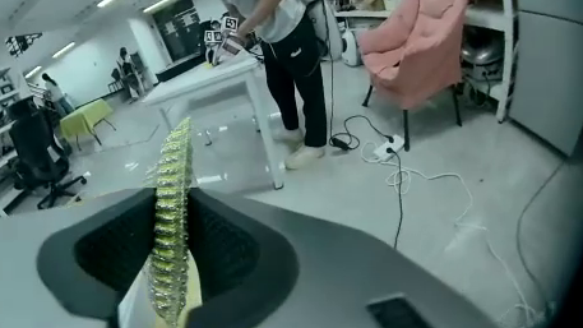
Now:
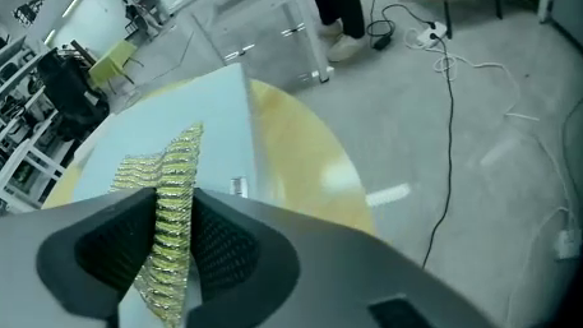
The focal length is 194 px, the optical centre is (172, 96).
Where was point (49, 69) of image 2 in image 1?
[19, 115]
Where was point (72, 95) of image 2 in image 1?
[34, 145]
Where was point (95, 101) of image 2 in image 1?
[56, 158]
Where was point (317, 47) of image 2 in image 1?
[273, 157]
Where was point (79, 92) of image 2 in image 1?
[43, 145]
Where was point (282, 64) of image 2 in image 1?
[242, 163]
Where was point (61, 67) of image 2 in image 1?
[32, 115]
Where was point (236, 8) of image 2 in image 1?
[204, 109]
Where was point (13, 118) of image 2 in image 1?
out of view
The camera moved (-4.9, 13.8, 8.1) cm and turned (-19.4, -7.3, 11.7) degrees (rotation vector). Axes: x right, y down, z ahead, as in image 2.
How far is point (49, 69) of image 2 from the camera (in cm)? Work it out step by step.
Same point in image 1: (19, 115)
Lens distortion: too large to triangulate
Depth by eye ≈ 167.7 cm
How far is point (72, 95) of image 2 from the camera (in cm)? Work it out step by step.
Same point in image 1: (34, 145)
Lens distortion: too large to triangulate
Depth by eye ≈ 185.4 cm
